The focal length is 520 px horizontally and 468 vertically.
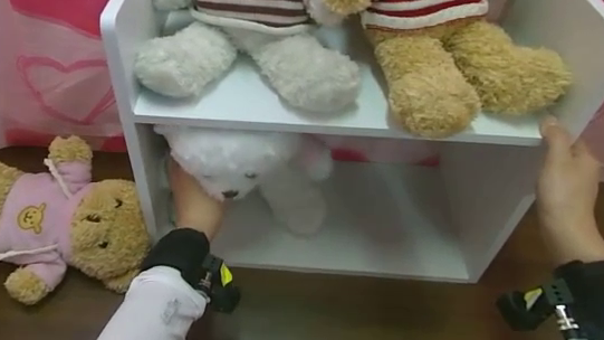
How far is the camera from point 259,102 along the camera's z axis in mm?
475

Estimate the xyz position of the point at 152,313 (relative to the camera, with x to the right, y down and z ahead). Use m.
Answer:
(-0.120, 0.126, 0.425)

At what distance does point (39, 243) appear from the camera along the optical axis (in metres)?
0.60

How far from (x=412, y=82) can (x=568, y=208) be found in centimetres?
16.3

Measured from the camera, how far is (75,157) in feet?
2.08

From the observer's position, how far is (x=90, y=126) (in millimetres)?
720

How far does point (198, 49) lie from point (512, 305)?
1.181 feet

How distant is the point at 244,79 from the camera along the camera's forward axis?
499 millimetres

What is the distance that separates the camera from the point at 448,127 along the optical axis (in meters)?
0.43

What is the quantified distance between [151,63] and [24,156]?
1.608 feet

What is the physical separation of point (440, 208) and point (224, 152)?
389 mm

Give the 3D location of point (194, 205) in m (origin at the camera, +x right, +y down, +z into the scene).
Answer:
(-0.111, 0.041, 0.538)

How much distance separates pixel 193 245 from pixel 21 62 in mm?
349

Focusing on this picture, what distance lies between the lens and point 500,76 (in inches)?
18.25

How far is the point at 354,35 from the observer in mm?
553

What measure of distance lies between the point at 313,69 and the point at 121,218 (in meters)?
0.32

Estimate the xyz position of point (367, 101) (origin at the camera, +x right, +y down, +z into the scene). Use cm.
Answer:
(6.1, -7.2, 49.2)

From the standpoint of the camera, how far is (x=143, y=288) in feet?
1.48
